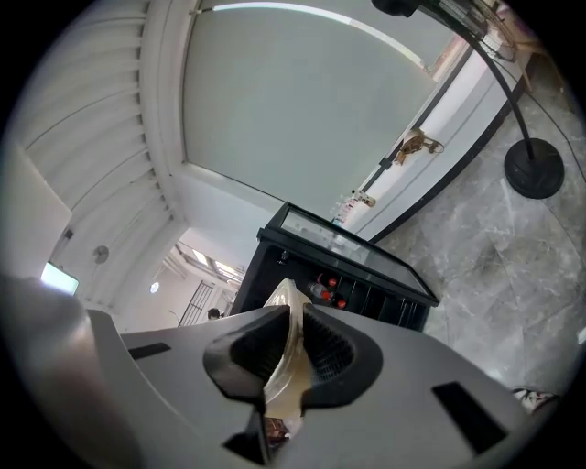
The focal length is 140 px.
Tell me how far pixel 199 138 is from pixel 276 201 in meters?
1.319

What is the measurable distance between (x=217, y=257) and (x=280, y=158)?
3.035 m

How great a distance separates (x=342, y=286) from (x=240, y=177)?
5.652 feet

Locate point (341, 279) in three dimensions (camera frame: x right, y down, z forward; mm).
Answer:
(225, 214, 643)

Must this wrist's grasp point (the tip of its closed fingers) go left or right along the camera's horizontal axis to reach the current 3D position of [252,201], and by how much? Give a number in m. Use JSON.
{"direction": "left", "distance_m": 0.521}

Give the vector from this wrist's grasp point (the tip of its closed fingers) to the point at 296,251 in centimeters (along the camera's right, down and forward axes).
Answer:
(1.1, 0.4, 40.4)

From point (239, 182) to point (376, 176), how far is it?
1.651 meters

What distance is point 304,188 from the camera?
156.5 centimetres

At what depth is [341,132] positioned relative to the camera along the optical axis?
1030 mm

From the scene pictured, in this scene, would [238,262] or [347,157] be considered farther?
[238,262]

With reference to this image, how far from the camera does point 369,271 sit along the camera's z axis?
1.708ft

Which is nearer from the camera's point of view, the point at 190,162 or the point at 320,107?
the point at 320,107

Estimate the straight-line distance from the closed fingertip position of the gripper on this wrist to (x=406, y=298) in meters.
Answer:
0.760

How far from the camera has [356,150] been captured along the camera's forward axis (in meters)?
1.112

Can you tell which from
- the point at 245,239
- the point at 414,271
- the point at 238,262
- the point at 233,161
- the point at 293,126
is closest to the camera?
the point at 414,271

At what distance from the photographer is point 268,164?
1444 mm

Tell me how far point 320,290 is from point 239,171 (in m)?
1.661

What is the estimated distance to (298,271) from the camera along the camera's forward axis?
838mm

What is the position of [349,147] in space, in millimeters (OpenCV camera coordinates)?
(504, -819, 1115)

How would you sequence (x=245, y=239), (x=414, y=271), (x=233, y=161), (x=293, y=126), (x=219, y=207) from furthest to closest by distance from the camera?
(x=245, y=239)
(x=219, y=207)
(x=233, y=161)
(x=293, y=126)
(x=414, y=271)

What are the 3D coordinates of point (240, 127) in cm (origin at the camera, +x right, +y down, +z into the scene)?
(-57.1, -113.2, 117.9)

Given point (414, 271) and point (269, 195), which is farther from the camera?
point (269, 195)

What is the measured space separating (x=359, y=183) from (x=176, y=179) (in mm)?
2524

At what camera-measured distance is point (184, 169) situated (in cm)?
158.0

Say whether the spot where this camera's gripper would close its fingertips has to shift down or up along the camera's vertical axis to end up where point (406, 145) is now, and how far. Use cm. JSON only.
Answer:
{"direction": "up", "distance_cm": 80.0}

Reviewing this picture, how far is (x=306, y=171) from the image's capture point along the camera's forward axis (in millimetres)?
1407

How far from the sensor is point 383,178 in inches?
45.11
